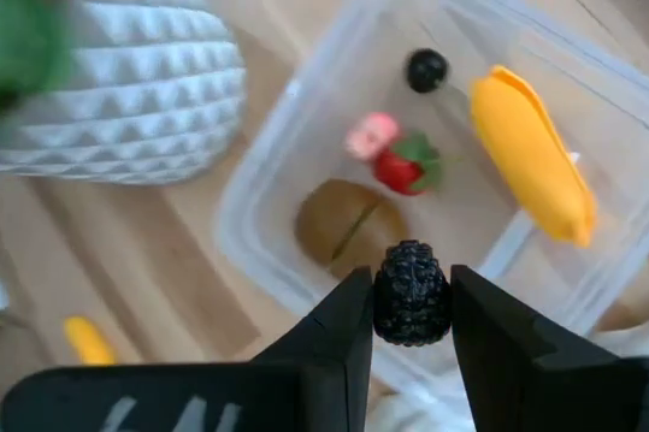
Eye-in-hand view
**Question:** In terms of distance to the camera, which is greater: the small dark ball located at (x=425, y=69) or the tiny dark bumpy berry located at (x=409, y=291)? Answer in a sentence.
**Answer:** As for the small dark ball located at (x=425, y=69) and the tiny dark bumpy berry located at (x=409, y=291), the farther away is the small dark ball.

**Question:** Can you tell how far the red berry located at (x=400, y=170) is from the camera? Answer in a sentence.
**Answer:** The red berry located at (x=400, y=170) sits 209 mm from the camera.

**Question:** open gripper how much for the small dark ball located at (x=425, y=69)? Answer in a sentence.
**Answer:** The width across the small dark ball located at (x=425, y=69) works out to 23 mm.

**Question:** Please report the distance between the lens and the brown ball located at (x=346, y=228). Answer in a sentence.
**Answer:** In this image, the depth of the brown ball located at (x=346, y=228) is roughly 200 mm.

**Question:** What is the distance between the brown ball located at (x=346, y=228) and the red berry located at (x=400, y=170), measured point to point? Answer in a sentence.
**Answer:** From the brown ball located at (x=346, y=228) to the red berry located at (x=400, y=170) it is 42 mm.

